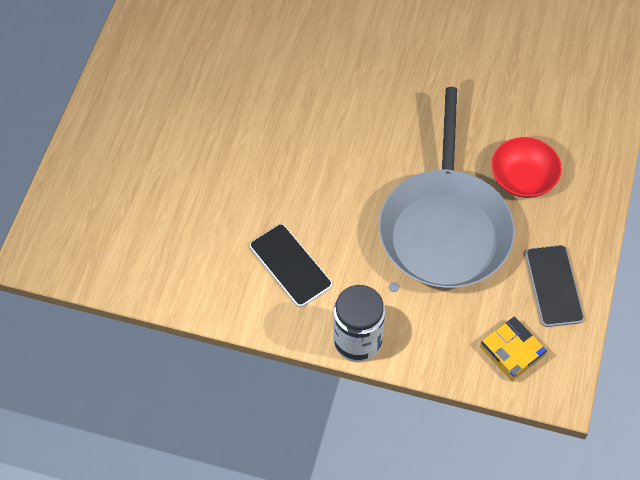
Prompt: Where along the depth axis is the spot at pixel <360, 346>, counting from the camera? No need to be exact.
Response: 2.0m

Prompt: Where along the depth axis is the spot at pixel <502, 204>, counting from the camera? No need to be exact.
Response: 2.2m

Prompt: Where along the depth axis is the bowl at <526, 167>, counting from the camera? No need to be exact.
Response: 2.3m

Prompt: Where along the depth axis is the pan at <446, 221>, counting from the camera? No need to be exact.
Response: 2.2m

Prompt: Where along the depth axis is the box at <513, 348>, counting from the camera? No need to be exact.
Response: 2.1m

Prompt: Where along the depth axis is the jar at <358, 322>, counting from the camera? No need to be exact.
Response: 2.0m

Prompt: Along the viewing direction, how far away is the spot at pixel <419, 261>? No need to be exact.
Response: 2.2m

Prompt: Which is at a greater distance from the camera, the spot at pixel <253, 453> or the spot at pixel <552, 170>?
Response: the spot at pixel <253, 453>

